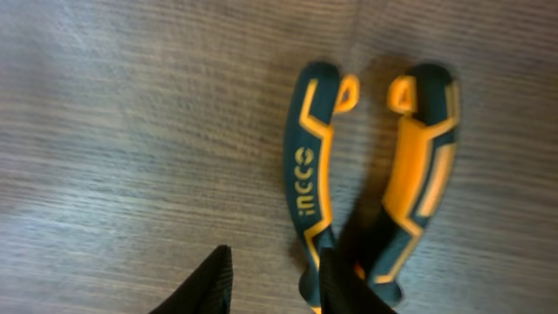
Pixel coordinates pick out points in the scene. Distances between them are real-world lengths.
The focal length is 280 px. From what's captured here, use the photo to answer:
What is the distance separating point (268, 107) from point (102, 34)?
60 mm

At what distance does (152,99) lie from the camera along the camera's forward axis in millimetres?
101

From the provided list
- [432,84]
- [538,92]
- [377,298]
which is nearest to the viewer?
[377,298]

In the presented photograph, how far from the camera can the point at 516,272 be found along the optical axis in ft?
0.433

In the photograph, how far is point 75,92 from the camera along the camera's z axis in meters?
0.099

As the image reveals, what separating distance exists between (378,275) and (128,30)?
124 millimetres

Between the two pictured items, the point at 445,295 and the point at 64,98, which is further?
the point at 445,295

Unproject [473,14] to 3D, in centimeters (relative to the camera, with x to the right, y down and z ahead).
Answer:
(6.6, -4.7, 9.3)

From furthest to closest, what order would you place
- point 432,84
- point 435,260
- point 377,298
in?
point 435,260 > point 432,84 > point 377,298

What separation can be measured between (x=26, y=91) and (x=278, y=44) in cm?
9.0

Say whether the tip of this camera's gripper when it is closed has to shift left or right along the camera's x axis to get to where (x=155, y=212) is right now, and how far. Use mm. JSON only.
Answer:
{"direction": "left", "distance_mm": 50}

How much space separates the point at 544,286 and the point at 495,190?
6.4 centimetres

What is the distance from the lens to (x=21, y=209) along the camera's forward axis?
0.115 metres

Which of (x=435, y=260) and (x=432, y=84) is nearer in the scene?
(x=432, y=84)

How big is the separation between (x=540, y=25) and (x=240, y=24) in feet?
0.333

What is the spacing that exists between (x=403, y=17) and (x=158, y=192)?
0.361 feet

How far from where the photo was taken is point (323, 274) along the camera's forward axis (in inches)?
3.33

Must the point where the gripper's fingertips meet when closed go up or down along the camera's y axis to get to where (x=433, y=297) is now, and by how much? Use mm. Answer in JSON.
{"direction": "down", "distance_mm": 34}

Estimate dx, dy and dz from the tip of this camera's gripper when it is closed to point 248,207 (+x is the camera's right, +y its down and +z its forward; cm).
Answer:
(-1.1, -1.4, 2.2)

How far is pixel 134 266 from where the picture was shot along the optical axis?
0.413 ft

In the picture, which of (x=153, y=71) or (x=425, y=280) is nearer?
(x=153, y=71)

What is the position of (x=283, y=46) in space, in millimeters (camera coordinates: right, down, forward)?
(2, -37, 96)

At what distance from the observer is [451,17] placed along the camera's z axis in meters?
0.094

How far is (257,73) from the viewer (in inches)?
3.88

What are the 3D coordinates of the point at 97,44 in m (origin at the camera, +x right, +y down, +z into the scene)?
(-0.060, -0.038, 0.094)

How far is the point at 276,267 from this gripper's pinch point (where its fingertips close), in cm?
3.6

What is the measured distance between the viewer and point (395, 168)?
10.4 centimetres
